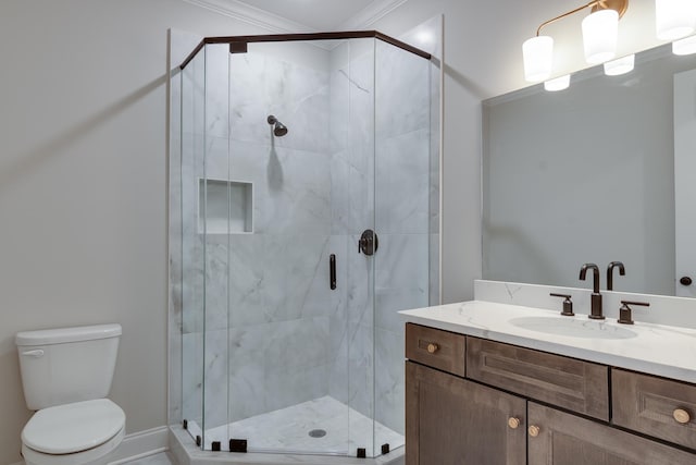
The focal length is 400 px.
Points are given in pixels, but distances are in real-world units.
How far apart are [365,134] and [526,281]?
114cm

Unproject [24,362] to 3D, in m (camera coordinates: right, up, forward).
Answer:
(-1.48, -0.59, 1.85)

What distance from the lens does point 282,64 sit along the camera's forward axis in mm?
2312

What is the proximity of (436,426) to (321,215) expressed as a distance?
52.9 inches

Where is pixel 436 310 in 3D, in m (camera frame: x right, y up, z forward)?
(0.37, -0.33, 1.70)

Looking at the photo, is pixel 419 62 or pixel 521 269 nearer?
pixel 521 269

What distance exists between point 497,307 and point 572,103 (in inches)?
35.9

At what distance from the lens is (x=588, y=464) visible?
1093 mm

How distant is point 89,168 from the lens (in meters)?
2.12

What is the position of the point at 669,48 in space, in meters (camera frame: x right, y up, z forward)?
(1.10, 0.63, 1.39)

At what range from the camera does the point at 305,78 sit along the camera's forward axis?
2.36 meters

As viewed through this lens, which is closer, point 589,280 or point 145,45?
point 589,280

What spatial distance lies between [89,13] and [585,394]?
274cm

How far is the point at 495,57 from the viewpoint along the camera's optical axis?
195cm

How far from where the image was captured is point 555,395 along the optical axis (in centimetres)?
117

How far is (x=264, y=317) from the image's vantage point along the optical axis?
240 centimetres

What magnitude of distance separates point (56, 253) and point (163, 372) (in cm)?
88

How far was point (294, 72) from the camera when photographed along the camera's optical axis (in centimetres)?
236

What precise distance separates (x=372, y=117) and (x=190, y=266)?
1.34 m

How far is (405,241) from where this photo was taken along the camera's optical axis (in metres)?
2.31
